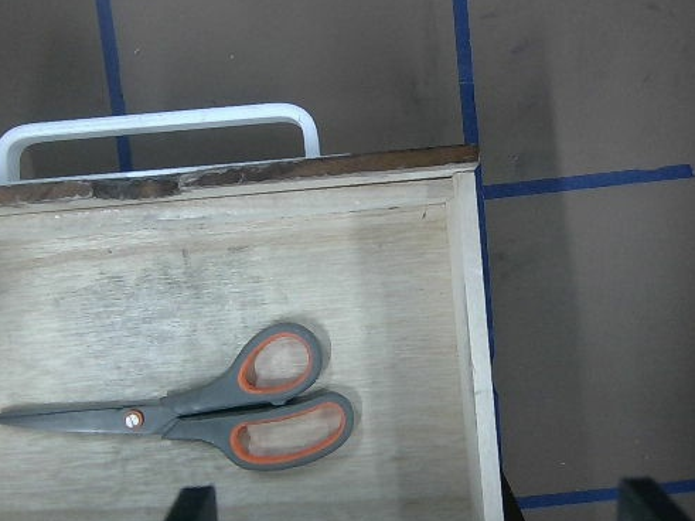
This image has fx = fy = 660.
Which is at a greater distance from the camera, the spot at pixel (552, 491) or the spot at pixel (627, 489)? Reply in plain English.
The spot at pixel (552, 491) is farther.

Please report the distance between the lens and the spot at pixel (392, 432). In inches, please. No need to be exact. Reply in plain English.
Somewhere near 14 inches.

Along the viewing direction, how far away is the spot at pixel (296, 466) in inches? No need to be exact. Reply in plain English.
Approximately 14 inches.

What depth would a depth sensor at the camera report for the spot at pixel (459, 438) in inches? No need to be exact. Reply in plain English.
Somewhere near 14 inches.

